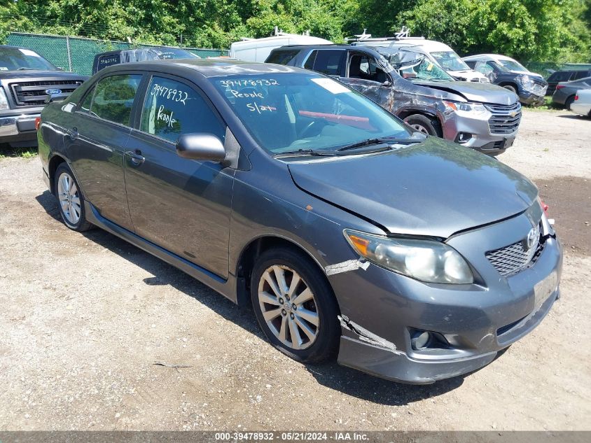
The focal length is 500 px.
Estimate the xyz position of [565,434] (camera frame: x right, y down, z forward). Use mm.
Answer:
(1426, 1128, 2647)

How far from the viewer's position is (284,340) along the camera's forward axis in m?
3.23

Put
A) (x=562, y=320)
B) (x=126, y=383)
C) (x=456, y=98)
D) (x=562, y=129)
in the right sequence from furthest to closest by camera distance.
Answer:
(x=562, y=129)
(x=456, y=98)
(x=562, y=320)
(x=126, y=383)

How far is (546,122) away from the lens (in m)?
15.2

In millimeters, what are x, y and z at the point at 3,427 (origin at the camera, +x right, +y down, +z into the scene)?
(-1556, 1100, 2665)

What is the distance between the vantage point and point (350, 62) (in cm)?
899

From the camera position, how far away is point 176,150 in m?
3.59

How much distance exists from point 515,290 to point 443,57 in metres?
12.0

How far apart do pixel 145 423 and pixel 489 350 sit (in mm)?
1899

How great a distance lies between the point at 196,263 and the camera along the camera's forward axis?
3.72 meters

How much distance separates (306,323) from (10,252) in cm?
335

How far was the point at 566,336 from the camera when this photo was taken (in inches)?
139

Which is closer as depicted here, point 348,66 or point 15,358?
point 15,358

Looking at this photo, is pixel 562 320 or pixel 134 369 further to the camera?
pixel 562 320

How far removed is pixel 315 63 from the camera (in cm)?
938

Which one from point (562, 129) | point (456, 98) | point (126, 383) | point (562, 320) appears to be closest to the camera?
point (126, 383)

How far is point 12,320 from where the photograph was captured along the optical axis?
367 centimetres

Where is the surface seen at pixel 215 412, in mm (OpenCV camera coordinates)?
(-447, 1065, 2791)

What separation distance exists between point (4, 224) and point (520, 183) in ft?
17.2

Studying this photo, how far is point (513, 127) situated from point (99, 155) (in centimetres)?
655

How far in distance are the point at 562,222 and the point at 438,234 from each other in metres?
3.88

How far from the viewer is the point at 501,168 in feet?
11.8
